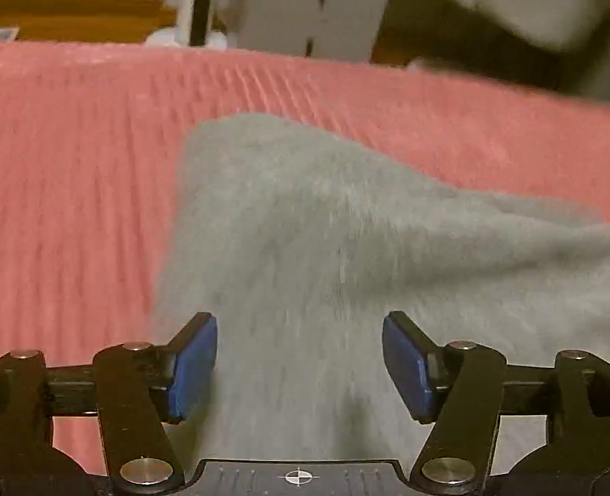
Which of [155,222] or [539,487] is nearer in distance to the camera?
[539,487]

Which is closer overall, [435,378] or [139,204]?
[435,378]

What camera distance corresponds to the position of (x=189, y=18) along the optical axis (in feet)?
4.817

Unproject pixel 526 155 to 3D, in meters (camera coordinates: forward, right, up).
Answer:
(0.414, 0.193, 0.078)

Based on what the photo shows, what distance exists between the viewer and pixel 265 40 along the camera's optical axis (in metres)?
1.390

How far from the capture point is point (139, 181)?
290mm

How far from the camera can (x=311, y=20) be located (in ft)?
4.504

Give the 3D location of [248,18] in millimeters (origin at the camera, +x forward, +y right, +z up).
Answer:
(1330, -157, 639)

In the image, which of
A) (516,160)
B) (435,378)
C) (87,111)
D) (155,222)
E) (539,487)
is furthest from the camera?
(516,160)

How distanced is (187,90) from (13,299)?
220 millimetres

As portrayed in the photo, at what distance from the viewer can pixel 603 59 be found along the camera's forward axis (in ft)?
5.090

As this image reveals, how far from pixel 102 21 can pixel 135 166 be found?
1.671 m

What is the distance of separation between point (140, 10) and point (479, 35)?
4.029 feet

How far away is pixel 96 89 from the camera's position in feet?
1.152

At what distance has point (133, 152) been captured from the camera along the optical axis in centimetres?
30.7

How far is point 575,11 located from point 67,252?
148.1 cm

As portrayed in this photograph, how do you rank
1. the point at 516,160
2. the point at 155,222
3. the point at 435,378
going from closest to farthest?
1. the point at 435,378
2. the point at 155,222
3. the point at 516,160

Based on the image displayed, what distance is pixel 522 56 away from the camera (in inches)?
64.08

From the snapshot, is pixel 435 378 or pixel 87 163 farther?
pixel 87 163

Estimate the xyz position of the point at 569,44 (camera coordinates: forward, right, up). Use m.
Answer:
(1.304, 0.796, 0.588)

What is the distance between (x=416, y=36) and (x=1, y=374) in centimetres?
169.0

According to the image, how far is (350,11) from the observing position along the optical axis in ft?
4.499

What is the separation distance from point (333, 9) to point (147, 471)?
4.852 ft
